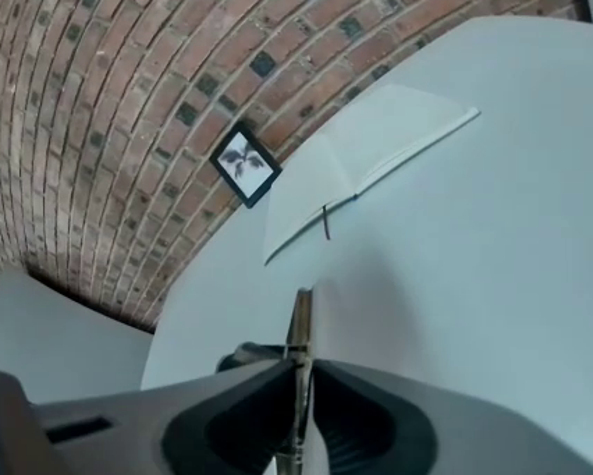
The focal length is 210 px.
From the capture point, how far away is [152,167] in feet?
1.520

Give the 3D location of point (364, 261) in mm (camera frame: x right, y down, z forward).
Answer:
(55, 19, 166)

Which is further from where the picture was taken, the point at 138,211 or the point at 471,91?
the point at 138,211

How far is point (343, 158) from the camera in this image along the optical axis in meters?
0.273

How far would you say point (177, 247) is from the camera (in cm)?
63.5

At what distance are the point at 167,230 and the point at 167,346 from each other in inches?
13.04

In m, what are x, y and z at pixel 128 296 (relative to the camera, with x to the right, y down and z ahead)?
(-0.753, 0.243, 0.784)

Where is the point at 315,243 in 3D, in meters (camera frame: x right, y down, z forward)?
(0.020, 0.006, 0.228)

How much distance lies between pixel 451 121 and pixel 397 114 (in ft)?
0.276

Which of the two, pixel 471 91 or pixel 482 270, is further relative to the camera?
pixel 471 91

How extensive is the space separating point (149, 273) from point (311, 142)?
72.9cm

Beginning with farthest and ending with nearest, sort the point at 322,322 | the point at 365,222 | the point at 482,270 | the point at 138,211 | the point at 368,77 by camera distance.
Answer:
the point at 138,211 → the point at 368,77 → the point at 365,222 → the point at 322,322 → the point at 482,270

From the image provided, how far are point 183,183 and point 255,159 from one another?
21.7cm

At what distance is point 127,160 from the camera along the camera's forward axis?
0.439m

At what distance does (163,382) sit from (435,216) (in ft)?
1.858

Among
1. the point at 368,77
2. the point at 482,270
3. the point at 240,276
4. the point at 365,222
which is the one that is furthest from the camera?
the point at 368,77

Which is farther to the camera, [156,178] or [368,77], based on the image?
[156,178]

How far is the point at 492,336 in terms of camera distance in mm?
74

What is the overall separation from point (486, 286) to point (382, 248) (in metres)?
0.081

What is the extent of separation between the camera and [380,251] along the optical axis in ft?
0.520

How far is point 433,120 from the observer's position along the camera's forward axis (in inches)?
7.27

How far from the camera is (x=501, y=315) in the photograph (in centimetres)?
7.6

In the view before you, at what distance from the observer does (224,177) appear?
45.7 centimetres
